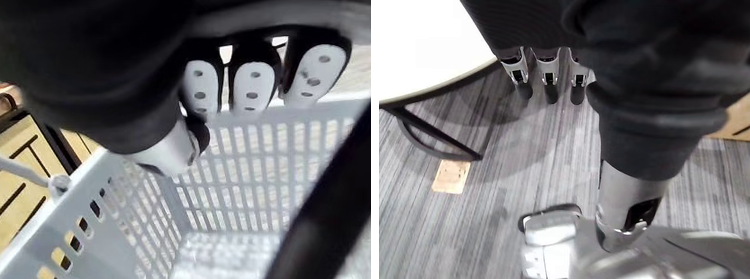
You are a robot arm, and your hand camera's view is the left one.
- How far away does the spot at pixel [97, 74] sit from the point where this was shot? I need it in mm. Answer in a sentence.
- The spot at pixel [97, 74] has a depth from the camera of 59 millimeters.
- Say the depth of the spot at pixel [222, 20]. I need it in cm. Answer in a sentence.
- Measured from the camera, the spot at pixel [222, 20] is 7.2 centimeters away.
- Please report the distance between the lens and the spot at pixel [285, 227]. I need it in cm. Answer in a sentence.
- The estimated depth of the spot at pixel [285, 227] from the camera is 34.4 centimeters.
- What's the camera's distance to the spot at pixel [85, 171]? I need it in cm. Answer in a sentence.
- The range from the camera to the spot at pixel [85, 171] is 22.9 centimeters.
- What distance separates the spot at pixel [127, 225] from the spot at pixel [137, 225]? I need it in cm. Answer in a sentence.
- The spot at pixel [127, 225] and the spot at pixel [137, 225] are 1.8 centimeters apart.
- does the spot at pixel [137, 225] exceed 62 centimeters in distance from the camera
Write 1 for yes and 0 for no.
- 0
